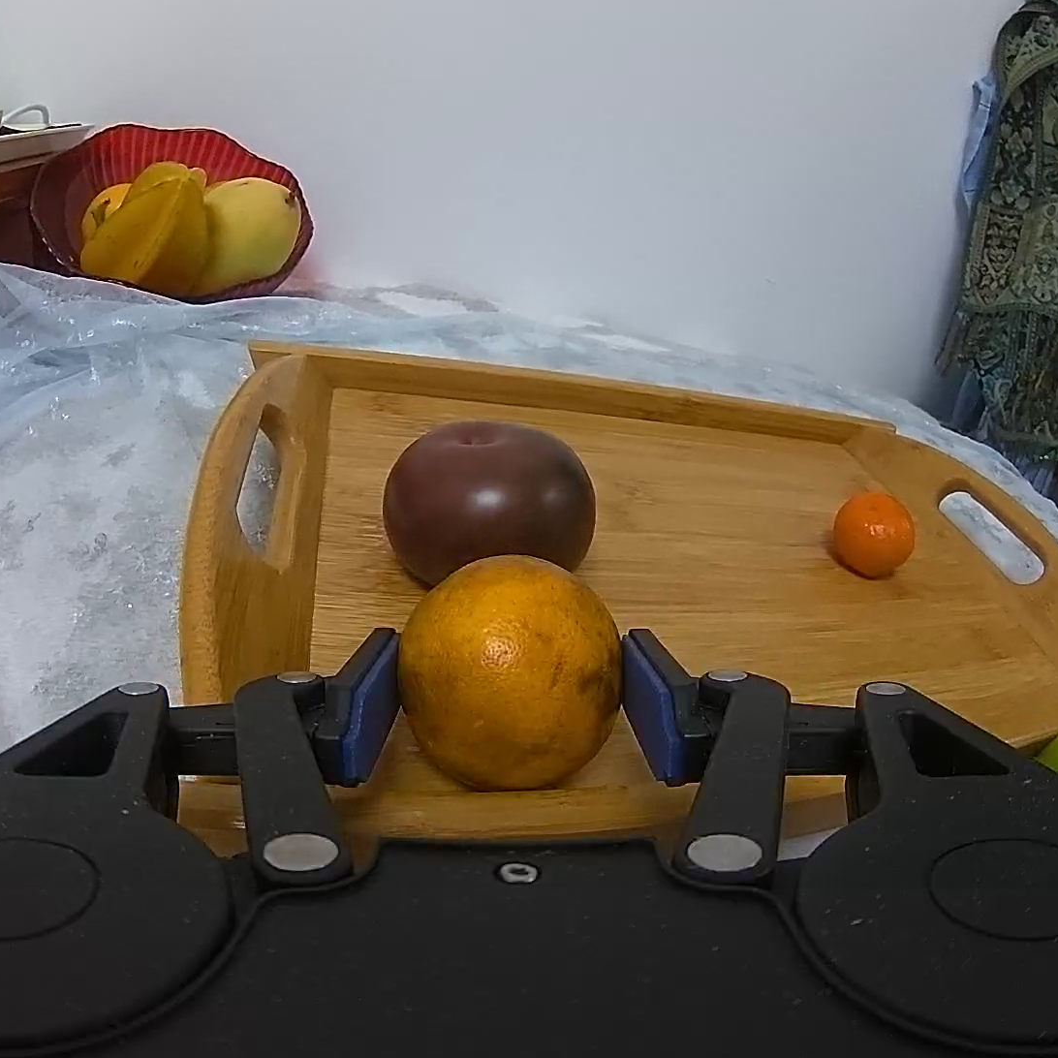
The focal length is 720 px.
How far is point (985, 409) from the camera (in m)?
0.639
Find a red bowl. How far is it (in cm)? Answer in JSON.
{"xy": [119, 152], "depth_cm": 49.2}
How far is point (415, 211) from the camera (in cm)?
64.3
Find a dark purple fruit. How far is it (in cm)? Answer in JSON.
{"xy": [474, 489], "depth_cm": 20.9}
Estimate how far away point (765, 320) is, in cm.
74.0
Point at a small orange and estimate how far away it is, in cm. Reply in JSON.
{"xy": [872, 528], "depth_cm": 27.6}
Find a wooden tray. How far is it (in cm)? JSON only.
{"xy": [716, 493], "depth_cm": 32.6}
